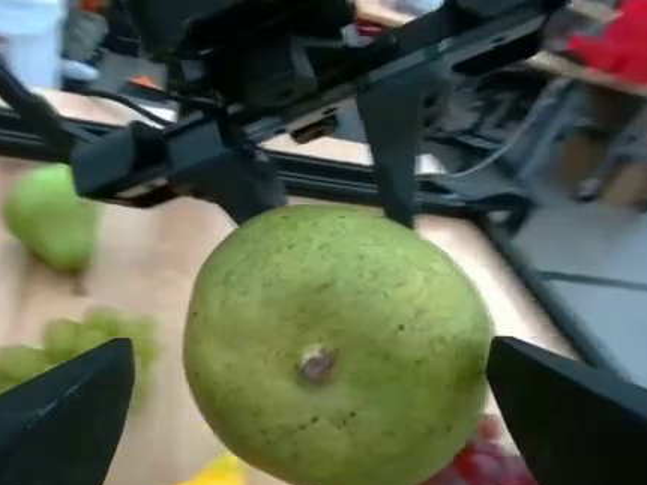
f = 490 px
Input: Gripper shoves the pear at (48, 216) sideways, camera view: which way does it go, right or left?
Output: left
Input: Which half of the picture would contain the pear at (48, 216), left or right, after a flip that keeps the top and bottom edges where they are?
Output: right
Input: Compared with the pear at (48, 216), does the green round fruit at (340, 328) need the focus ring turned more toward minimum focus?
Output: yes
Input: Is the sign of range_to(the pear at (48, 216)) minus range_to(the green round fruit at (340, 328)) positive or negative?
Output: positive
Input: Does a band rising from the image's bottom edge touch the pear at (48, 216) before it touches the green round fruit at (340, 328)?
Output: no
